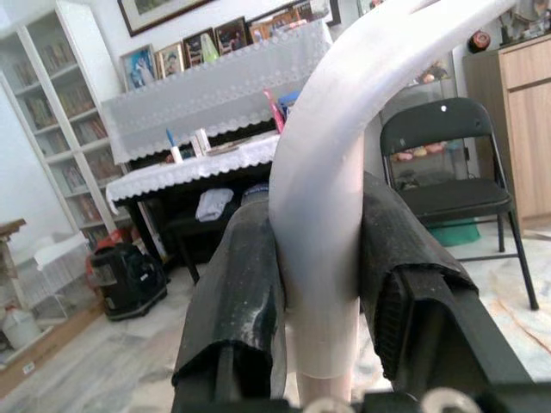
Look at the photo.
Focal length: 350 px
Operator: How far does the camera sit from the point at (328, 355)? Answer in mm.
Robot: 94 millimeters
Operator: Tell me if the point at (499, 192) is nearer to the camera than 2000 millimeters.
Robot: Yes
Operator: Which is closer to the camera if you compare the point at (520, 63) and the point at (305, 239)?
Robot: The point at (305, 239)
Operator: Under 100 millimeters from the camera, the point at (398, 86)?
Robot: Yes
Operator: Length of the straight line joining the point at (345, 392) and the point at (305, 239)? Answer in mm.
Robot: 69 millimeters
